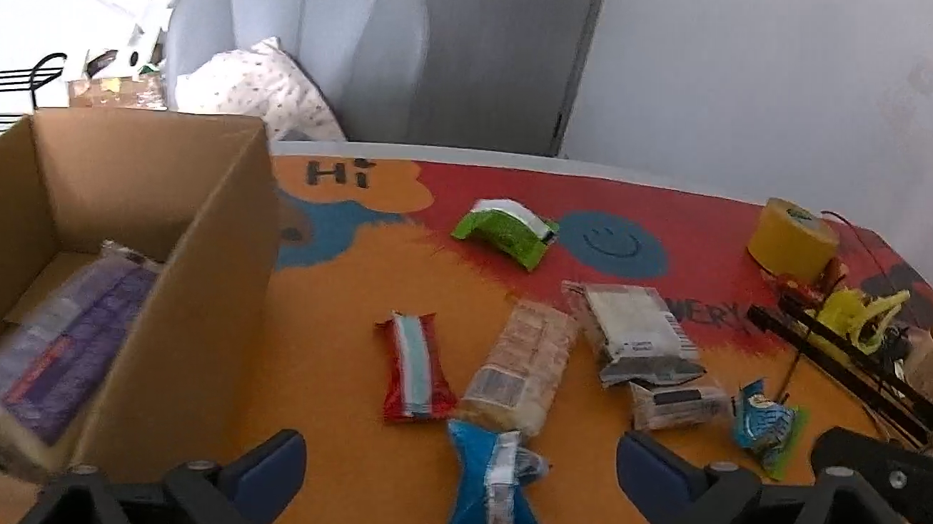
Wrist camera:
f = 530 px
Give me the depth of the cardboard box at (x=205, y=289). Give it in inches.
7.0 inches, roughly.
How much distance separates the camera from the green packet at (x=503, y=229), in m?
Roughly 0.358 metres.
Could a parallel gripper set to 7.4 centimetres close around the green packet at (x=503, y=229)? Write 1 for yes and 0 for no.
1
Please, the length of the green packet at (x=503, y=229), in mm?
Around 63 millimetres long.
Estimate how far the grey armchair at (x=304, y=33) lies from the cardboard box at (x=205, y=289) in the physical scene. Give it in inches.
Close to 35.0 inches.
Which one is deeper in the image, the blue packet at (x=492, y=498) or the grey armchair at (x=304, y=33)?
That would be the grey armchair.
